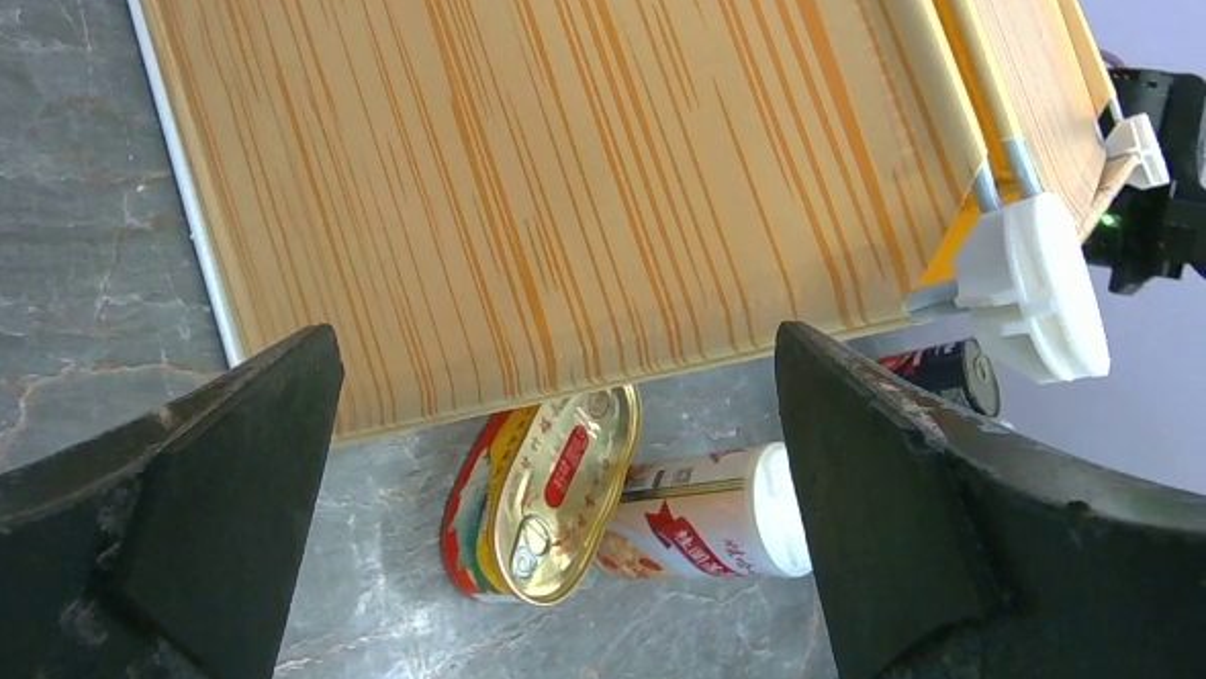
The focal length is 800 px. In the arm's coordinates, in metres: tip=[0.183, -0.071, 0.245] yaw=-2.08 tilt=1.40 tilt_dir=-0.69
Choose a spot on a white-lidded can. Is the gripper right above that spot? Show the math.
White-lidded can: pixel (712, 514)
Spot straight below the gripper: (115, 471)
Error right in the picture ≈ 0.256 m
Error up in the picture ≈ -0.006 m
Picture right, in the arm's axes = (cos(yaw), sin(yaw)) = (cos(-2.08), sin(-2.08)) = (-0.487, -0.873)
Picture up, in the arm's axes = (-sin(yaw), cos(yaw)) = (0.873, -0.487)
Move = error right · picture right + error up · picture up = 0.256 · (-0.487, -0.873) + (-0.006) · (0.873, -0.487) = (-0.130, -0.221) m
Target = tip + move = (0.183, -0.071) + (-0.130, -0.221) = (0.053, -0.292) m
Length of the move = √((-0.130)² + (-0.221)²) = 0.256 m
Lined up (within 0.02 m)? 0.256 ≥ 0.02, so no
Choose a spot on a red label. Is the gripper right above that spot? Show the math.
Red label: pixel (671, 528)
Spot straight below the gripper: (115, 471)
Error right in the picture ≈ 0.258 m
Error up in the picture ≈ -0.011 m
Picture right, in the arm's axes = (cos(yaw), sin(yaw)) = (cos(-2.08), sin(-2.08)) = (-0.487, -0.873)
Picture up, in the arm's axes = (-sin(yaw), cos(yaw)) = (0.873, -0.487)
Move = error right · picture right + error up · picture up = 0.258 · (-0.487, -0.873) + (-0.011) · (0.873, -0.487) = (-0.135, -0.220) m
Target = tip + move = (0.183, -0.071) + (-0.135, -0.220) = (0.048, -0.291) m
Length of the move = √((-0.135)² + (-0.220)²) = 0.258 m
Lined up (within 0.02 m)? 0.258 ≥ 0.02, so no
